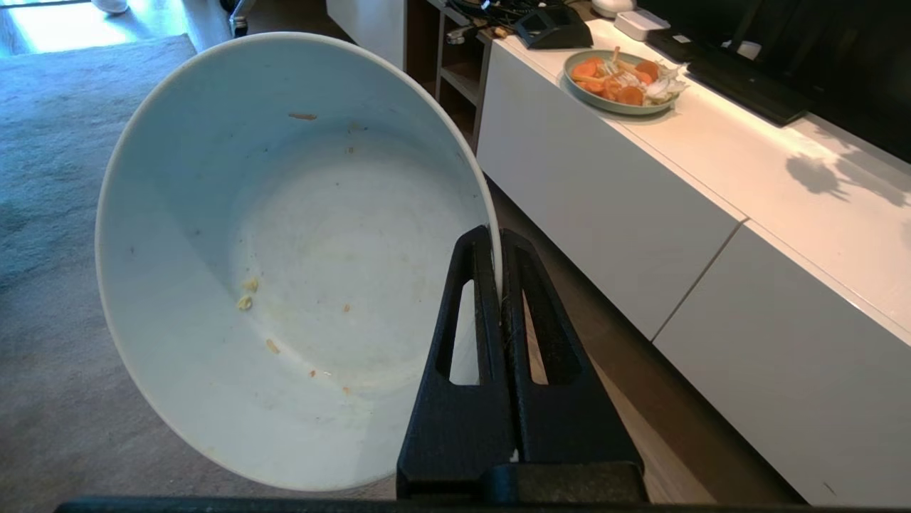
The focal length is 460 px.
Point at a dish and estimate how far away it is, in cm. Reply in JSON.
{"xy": [628, 84], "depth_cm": 75.6}
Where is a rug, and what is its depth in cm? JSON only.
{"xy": [90, 444], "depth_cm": 72.2}
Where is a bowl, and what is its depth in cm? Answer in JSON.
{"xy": [599, 102], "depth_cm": 73.3}
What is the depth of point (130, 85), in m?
1.42
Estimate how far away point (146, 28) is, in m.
1.68
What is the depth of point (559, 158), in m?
0.86
